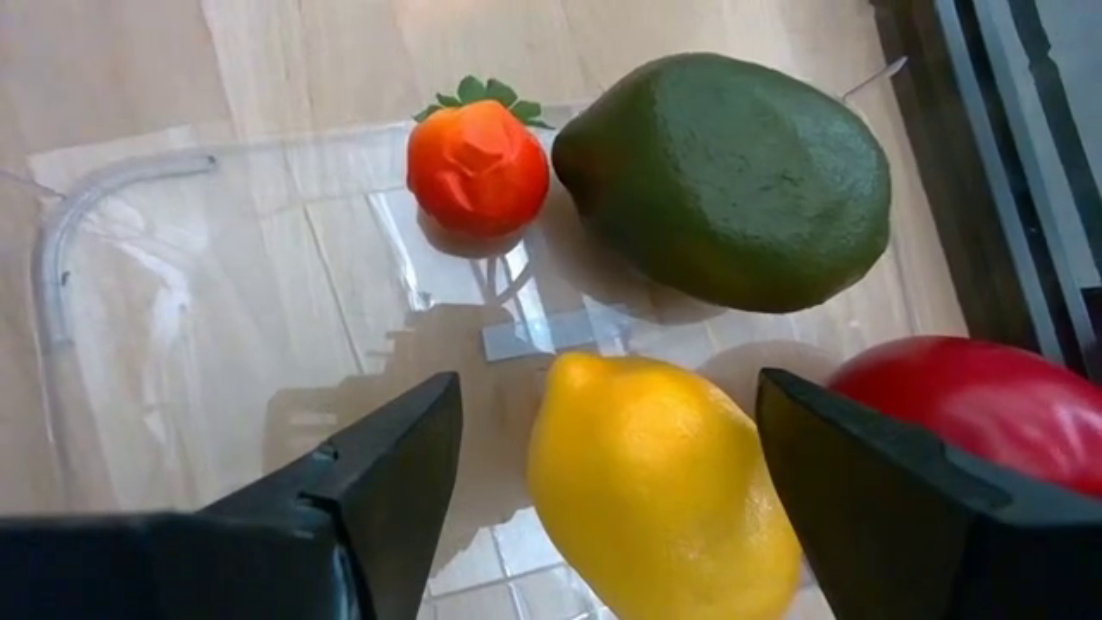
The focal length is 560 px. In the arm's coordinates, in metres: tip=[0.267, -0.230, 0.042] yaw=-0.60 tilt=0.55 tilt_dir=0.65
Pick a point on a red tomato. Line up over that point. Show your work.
Red tomato: at (1008, 405)
Where the gripper would land: (601, 407)
Gap right in the image ≈ 0.065 m
Gap up in the image ≈ 0.001 m
Image right, in the arm's axes = (cos(yaw), sin(yaw)) = (cos(-0.60), sin(-0.60)) = (0.825, -0.565)
Image up, in the arm's axes = (-sin(yaw), cos(yaw)) = (0.565, 0.825)
Move = gap right × image right + gap up × image up = 0.065 × (0.825, -0.565) + 0.001 × (0.565, 0.825) = (0.054, -0.036) m
Target = tip + move = (0.267, -0.230) + (0.054, -0.036) = (0.321, -0.266) m
Distance to move = √(0.054² + (-0.036)²) = 0.065 m
Lined up already (within 0.02 m)? 0.065 ≥ 0.02, so no
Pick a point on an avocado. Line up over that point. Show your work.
Avocado: at (720, 164)
Where the gripper would land: (601, 407)
Gap right in the image ≈ 0.023 m
Gap up in the image ≈ 0.048 m
Image right, in the arm's axes = (cos(yaw), sin(yaw)) = (cos(-0.60), sin(-0.60)) = (0.825, -0.565)
Image up, in the arm's axes = (-sin(yaw), cos(yaw)) = (0.565, 0.825)
Move = gap right × image right + gap up × image up = 0.023 × (0.825, -0.565) + 0.048 × (0.565, 0.825) = (0.046, 0.027) m
Target = tip + move = (0.267, -0.230) + (0.046, 0.027) = (0.313, -0.203) m
Distance to move = √(0.046² + 0.027²) = 0.053 m
Lined up already (within 0.02 m)? 0.053 ≥ 0.02, so no
